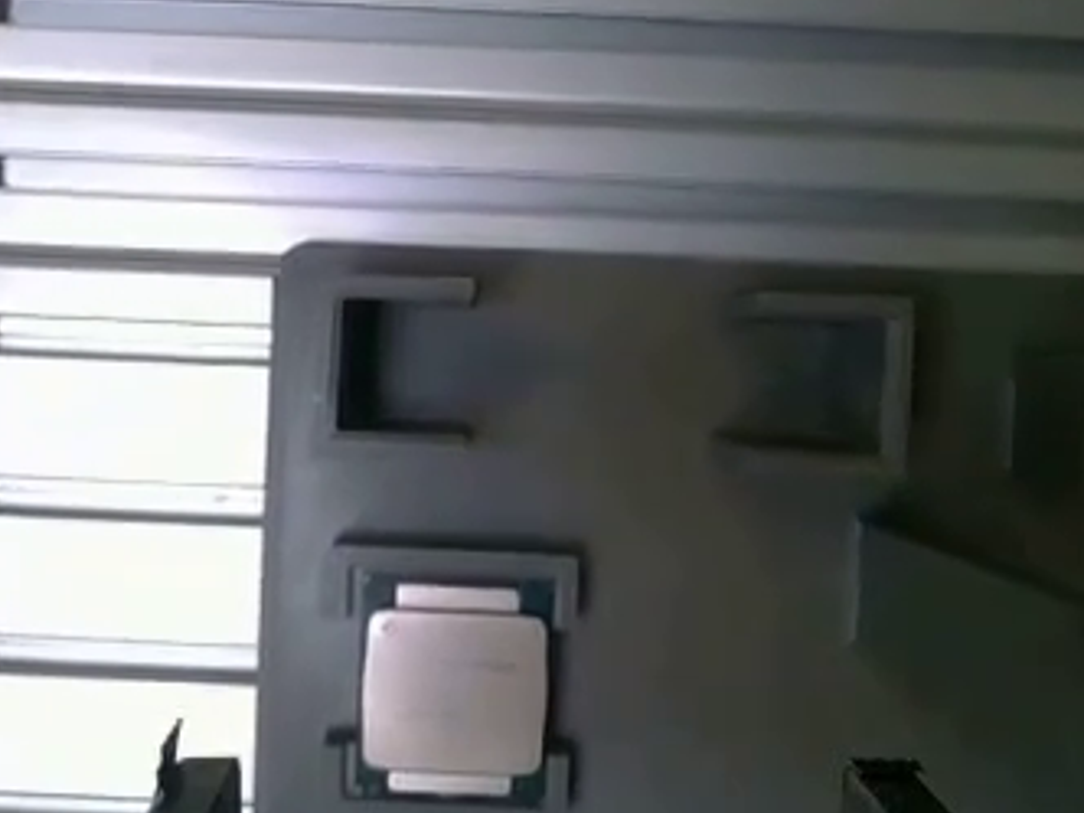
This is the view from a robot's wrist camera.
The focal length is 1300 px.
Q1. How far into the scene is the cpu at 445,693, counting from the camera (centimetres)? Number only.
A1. 29.8

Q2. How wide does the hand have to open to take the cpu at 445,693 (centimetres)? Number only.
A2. 4.4

